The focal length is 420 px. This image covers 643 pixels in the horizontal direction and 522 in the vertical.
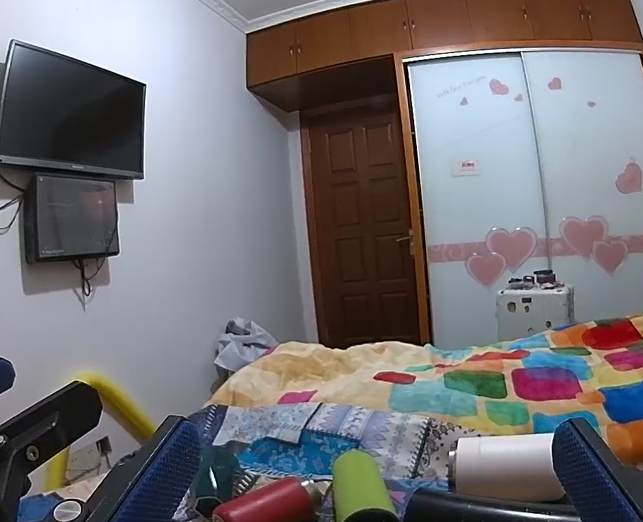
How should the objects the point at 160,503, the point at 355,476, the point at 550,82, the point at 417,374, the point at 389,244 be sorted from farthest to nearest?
the point at 389,244
the point at 550,82
the point at 417,374
the point at 355,476
the point at 160,503

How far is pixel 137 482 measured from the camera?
0.256 ft

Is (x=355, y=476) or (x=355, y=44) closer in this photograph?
(x=355, y=476)

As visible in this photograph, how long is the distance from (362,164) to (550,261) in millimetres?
1541

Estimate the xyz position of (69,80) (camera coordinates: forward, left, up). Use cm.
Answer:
(124.6, 94.0, 67.9)

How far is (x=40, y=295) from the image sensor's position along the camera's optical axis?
1.205 meters

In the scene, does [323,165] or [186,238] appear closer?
[186,238]

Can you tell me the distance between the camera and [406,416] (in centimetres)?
74.5

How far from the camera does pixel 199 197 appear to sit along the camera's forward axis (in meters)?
2.146

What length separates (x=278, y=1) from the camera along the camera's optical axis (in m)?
2.378

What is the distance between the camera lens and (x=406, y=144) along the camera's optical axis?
230.8cm

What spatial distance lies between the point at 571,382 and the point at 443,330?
4.918ft

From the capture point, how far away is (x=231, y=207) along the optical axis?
2.425 metres

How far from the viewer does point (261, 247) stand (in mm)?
2724

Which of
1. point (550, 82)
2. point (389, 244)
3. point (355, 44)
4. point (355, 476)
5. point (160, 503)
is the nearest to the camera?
point (160, 503)

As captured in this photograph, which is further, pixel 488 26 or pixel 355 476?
pixel 488 26

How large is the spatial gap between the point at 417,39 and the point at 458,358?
193.2cm

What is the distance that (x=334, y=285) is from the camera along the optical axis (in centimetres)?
316.6

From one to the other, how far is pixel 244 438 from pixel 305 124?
2.780m

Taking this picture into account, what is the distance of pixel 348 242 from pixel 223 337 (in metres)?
1.336

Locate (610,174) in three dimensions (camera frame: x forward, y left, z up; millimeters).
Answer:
(1887, -1556, 524)

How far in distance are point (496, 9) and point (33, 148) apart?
2447mm

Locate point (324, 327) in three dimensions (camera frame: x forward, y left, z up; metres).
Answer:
(3.213, -0.021, -0.510)
